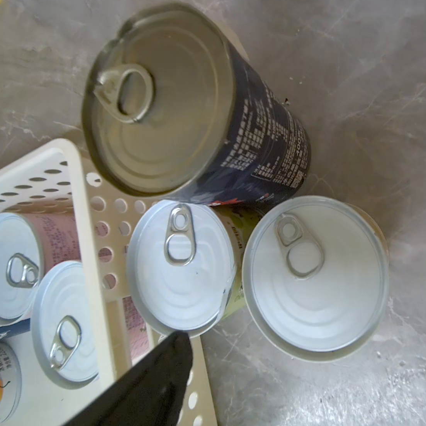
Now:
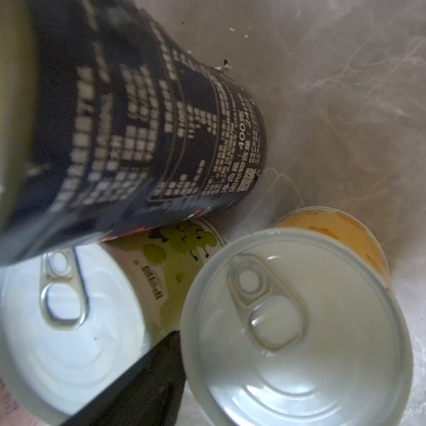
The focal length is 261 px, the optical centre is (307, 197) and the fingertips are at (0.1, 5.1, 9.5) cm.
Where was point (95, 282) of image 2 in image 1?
[202, 234]
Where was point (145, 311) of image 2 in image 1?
[233, 254]
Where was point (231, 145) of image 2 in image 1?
[293, 151]
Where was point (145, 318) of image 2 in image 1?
[232, 259]
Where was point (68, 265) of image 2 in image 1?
[186, 222]
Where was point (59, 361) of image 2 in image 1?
[170, 289]
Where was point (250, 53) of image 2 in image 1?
[302, 94]
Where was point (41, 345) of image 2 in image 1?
[160, 278]
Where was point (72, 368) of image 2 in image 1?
[178, 294]
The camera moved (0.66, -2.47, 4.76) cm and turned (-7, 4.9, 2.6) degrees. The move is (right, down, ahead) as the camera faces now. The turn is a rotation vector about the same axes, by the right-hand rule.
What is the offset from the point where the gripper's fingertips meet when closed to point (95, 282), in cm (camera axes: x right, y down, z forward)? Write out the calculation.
Match in image 1: (202, 234)
Lens distortion: small
Without the rotation = (202, 234) rotated by (7, -4.9, -2.6) degrees = (178, 208)
Parallax in x = 178 - 95 = 83 px
Pixels from centre = 178 - 307 = -129 px
Depth = (focal length * move right - pixels from centre * move ahead) / parallax = (261 * 0.66 - (-129) * 4.76) / 83 = (172.26 - (-614.04)) / 83 = 786.3 / 83 = 9.5 cm
Right of the camera ≈ -7.7 cm
Down from the camera ≈ 2.9 cm
Offset = (right, down, depth) - fingertips = (-7.7, 2.9, 9.5) - (0.1, 5.1, 9.5) = (-7.8, -2.2, 0.0) cm
Between the fingers? no
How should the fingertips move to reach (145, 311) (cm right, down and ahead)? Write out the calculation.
Match in image 1: (233, 254)
Lens distortion: small
Without the rotation = (233, 254) rotated by (7, -4.9, -2.6) degrees = (212, 226)
Parallax in y = 226 - 311 = -85 px
Pixels from centre = 226 - 197 = 29 px
Depth = (focal length * move down - pixels from centre * move ahead) / parallax = (261 * (-2.47) - 29 * 4.76) / (-85) = (-644.67 - 138.04) / (-85) = -782.71 / (-85) = 9.2 cm
Right of the camera ≈ -5.7 cm
Down from the camera ≈ 3.8 cm
Offset = (right, down, depth) - fingertips = (-5.7, 3.8, 9.2) - (0.1, 5.1, 9.5) = (-5.8, -1.3, -0.3) cm
Between the fingers? no
